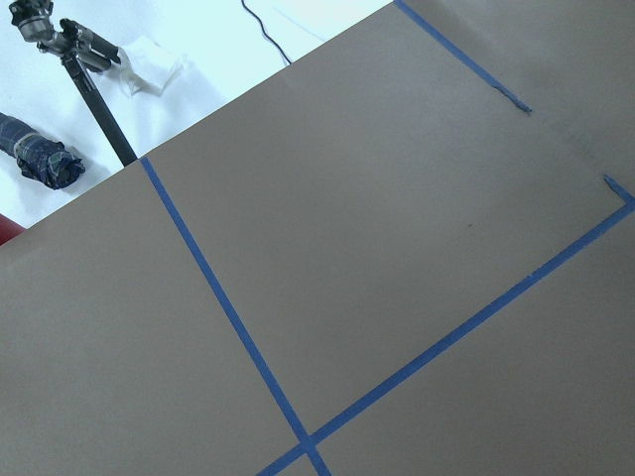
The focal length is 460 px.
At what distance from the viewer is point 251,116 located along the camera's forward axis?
585 mm

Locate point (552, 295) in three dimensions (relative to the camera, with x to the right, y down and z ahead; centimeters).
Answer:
(22.4, 5.2, 44.2)

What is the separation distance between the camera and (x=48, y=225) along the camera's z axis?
1.860ft

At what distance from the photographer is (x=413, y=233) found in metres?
0.489

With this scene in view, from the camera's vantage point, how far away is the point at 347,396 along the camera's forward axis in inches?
17.11

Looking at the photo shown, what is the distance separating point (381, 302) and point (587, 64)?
37.6 centimetres

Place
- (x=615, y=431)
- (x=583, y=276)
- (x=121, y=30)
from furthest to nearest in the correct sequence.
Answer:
(x=121, y=30) > (x=583, y=276) > (x=615, y=431)

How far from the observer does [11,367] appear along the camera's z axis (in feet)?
1.640

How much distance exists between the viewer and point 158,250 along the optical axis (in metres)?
0.529

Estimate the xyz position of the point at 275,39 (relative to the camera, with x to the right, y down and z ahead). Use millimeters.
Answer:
(-73, -345, 789)

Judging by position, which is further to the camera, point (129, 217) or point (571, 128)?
point (129, 217)

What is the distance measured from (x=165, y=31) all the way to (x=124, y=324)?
0.606m

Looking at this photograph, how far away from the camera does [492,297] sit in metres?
0.450

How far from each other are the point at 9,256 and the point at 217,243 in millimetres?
265

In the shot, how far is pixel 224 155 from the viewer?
56.7cm

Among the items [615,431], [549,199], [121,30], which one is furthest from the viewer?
[121,30]

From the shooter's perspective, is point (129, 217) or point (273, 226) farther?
point (129, 217)

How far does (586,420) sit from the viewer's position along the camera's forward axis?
395 millimetres

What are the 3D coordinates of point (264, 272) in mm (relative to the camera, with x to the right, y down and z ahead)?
(-58, 34, 498)

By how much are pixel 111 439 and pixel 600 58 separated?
680 millimetres

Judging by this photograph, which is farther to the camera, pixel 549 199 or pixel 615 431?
pixel 549 199

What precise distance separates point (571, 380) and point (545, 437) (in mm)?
57

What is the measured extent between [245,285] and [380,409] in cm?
18.7
